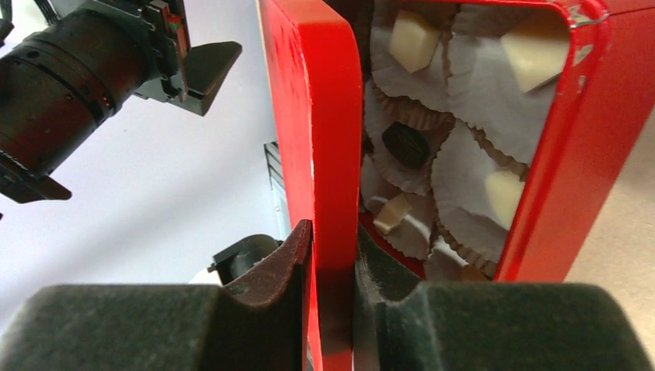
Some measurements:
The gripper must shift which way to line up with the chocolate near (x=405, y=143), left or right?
Right.
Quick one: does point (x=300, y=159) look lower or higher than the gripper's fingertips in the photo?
Higher.
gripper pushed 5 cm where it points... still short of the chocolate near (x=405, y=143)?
Yes.
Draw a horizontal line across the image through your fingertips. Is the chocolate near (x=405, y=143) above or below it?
Above.
